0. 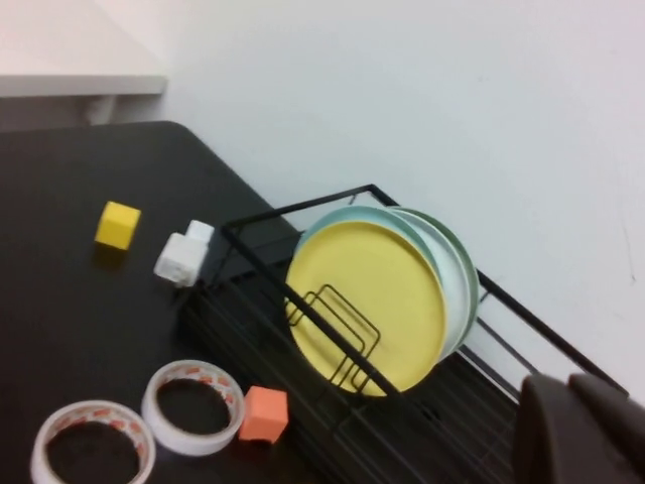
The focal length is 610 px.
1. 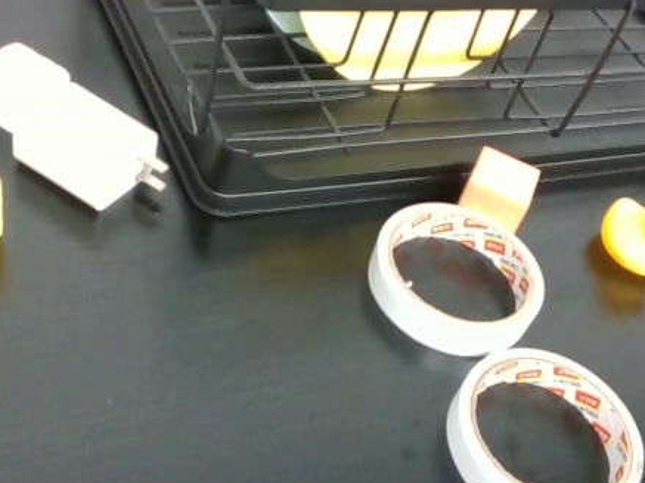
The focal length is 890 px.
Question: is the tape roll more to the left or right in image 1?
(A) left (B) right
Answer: B

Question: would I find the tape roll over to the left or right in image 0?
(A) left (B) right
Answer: A

